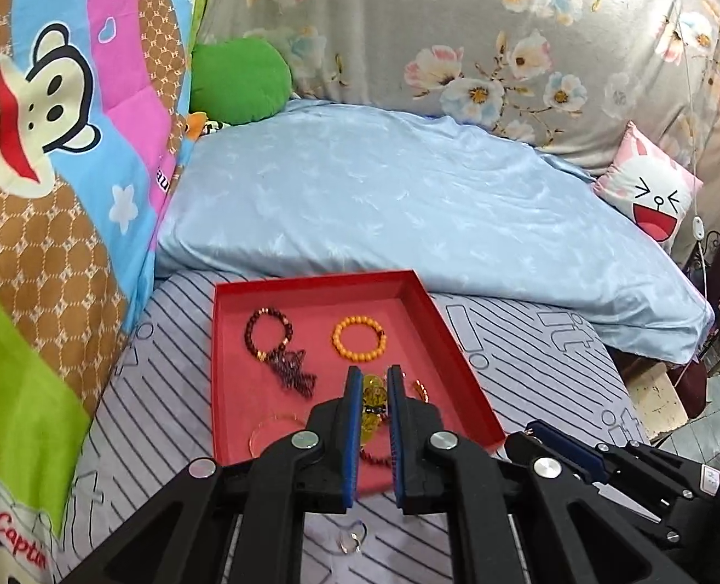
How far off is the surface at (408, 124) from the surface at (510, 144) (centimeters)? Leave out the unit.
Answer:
37.1
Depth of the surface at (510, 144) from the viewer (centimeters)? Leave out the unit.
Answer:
99.3
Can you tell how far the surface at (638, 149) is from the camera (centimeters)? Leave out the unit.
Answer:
81.3
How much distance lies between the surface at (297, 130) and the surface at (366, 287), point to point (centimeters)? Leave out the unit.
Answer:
58.9
